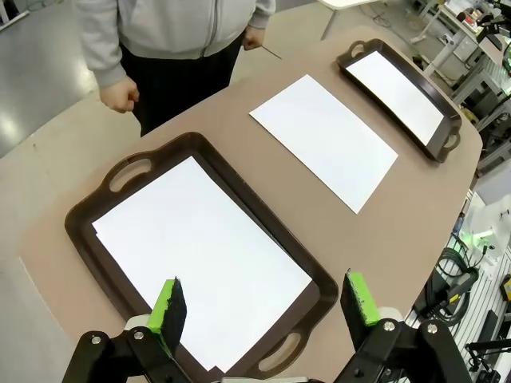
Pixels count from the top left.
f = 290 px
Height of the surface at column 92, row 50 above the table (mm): 86
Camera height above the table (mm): 457
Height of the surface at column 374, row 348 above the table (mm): 373
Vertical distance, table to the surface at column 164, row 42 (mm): 66
